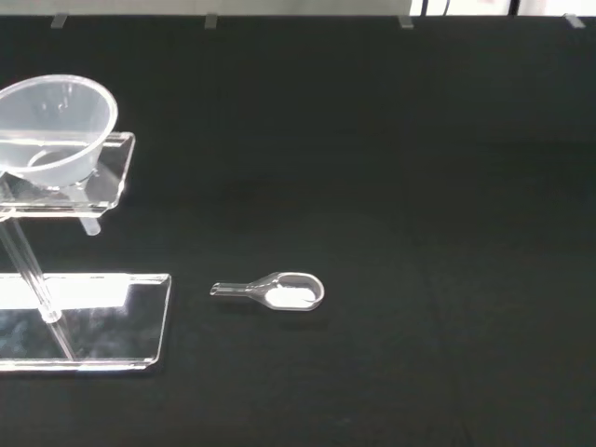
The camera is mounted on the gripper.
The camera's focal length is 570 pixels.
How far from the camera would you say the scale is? This photo doesn't show any scale.
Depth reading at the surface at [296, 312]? I'd say 53.3 cm.
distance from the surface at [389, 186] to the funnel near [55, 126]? Just about 38.4 cm.
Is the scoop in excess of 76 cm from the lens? No.
